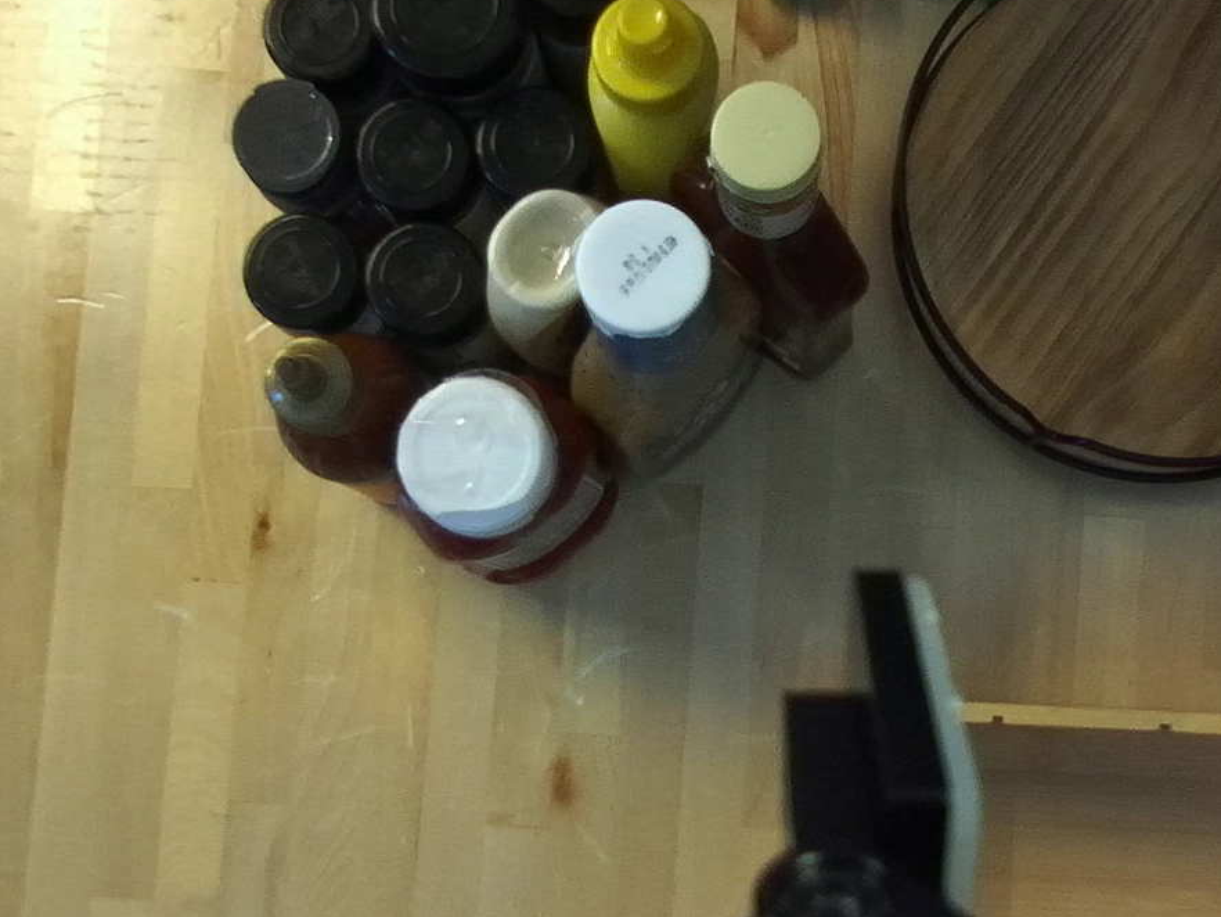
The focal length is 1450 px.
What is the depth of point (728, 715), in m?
0.64
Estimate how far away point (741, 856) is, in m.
0.64
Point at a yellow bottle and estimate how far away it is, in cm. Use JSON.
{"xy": [649, 43], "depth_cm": 50.0}
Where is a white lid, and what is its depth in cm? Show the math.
Location: (474, 448)
Edge pixels: (419, 399), (534, 514)
Apparent size = sqrt((534 - 419)^2 + (514 - 399)^2) = 163 px
Actual size ≈ 5.5 cm
Distance from the camera = focal length * actual size / apparent size = 1450 * 5.5 / 163 = 48.9 cm
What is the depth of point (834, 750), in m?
0.14
